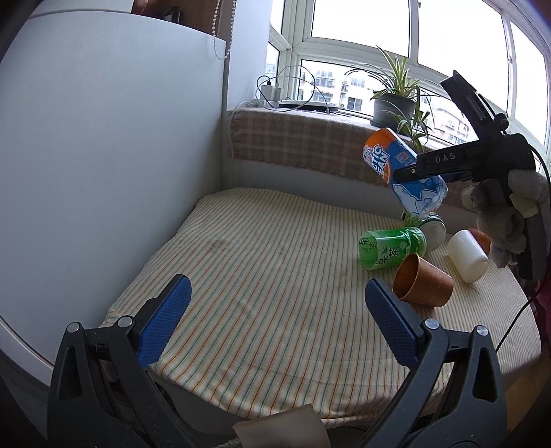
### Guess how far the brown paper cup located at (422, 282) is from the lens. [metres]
It's 0.222 metres away.

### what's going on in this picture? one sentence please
a gloved hand on the right holds a black handheld device over a cloth-covered surface with a few containers on it, next to big windows with a potted plant on the sill, while two blue-padded gripper fingers reach in from the bottom.

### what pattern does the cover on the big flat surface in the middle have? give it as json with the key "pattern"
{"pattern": "stripes"}

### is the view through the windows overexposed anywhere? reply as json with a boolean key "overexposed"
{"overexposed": true}

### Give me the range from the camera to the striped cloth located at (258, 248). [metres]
About 0.343 metres.

